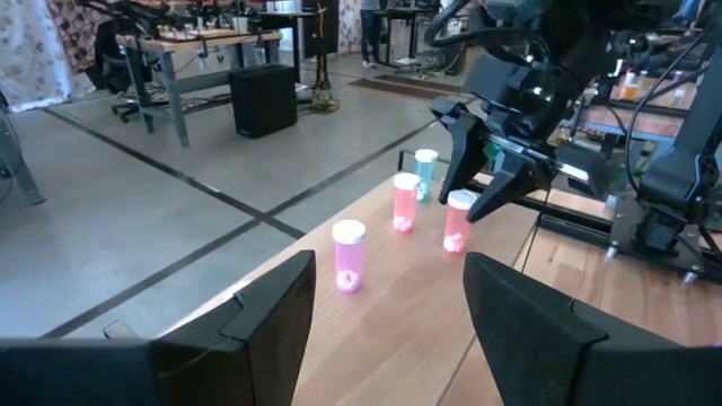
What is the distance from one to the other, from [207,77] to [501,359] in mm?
3701

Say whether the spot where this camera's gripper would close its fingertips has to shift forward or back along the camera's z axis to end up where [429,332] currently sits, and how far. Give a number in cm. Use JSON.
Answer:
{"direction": "forward", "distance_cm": 18.0}

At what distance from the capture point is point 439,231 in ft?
1.336

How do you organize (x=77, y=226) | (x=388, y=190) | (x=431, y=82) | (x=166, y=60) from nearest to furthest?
1. (x=388, y=190)
2. (x=77, y=226)
3. (x=166, y=60)
4. (x=431, y=82)

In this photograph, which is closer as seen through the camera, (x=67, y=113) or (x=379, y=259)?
(x=379, y=259)

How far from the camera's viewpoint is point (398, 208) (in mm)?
394

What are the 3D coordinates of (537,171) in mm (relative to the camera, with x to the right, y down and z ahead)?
(162, -32, 337)

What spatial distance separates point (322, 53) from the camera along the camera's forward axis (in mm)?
4552

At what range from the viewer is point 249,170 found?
280.5cm

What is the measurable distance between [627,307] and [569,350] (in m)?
0.578

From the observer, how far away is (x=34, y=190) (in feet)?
7.693

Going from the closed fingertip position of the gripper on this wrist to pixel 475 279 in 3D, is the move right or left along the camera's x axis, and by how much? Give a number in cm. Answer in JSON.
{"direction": "right", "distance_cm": 2.0}

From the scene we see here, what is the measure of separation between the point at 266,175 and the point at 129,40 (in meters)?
1.777

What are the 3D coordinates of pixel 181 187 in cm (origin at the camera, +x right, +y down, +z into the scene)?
(-127.4, -12.7, 254.3)

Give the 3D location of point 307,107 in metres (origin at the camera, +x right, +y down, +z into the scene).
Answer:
(-0.638, -1.122, 4.172)

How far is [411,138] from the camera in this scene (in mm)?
3475

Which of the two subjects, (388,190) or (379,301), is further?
(388,190)

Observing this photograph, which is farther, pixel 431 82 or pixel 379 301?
pixel 431 82

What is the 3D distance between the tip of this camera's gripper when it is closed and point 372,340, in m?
0.194

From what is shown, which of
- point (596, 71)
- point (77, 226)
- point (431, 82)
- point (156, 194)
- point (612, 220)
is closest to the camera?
point (596, 71)

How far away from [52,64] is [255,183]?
344.1 cm

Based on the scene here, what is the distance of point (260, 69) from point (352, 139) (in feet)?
3.449

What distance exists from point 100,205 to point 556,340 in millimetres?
2828

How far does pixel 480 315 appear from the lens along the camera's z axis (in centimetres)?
9.5

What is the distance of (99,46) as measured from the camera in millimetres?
3586

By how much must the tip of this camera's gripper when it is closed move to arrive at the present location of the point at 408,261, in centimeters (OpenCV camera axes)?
(3.5, 3.6, 25.4)

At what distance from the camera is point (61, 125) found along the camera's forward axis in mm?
3568
